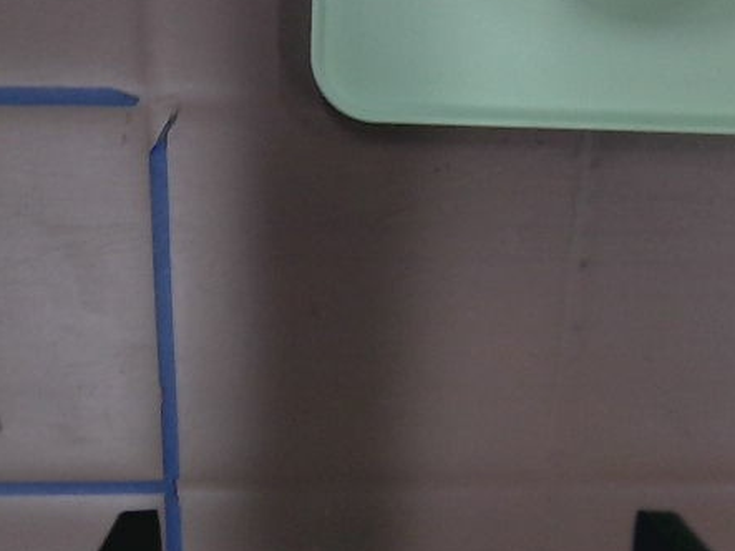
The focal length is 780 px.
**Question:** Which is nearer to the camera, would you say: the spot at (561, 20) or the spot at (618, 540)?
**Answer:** the spot at (561, 20)

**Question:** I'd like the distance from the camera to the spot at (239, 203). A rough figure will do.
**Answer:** ~43 cm

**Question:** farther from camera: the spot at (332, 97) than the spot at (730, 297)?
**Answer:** no

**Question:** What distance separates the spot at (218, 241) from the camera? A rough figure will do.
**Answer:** ~44 cm

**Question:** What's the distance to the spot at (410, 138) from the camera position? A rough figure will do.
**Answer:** ~43 cm

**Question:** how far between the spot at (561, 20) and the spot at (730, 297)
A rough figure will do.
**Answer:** ~20 cm

